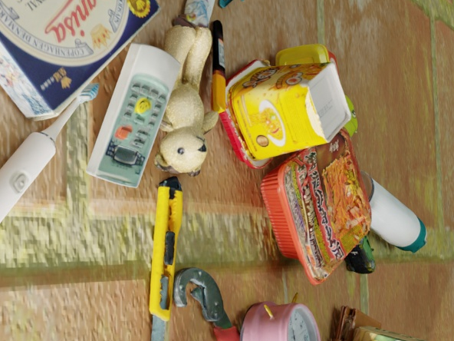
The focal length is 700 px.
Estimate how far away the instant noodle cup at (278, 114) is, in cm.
84.2
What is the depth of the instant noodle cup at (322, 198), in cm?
92.5
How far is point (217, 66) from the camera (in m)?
0.802
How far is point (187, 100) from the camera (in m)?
0.700
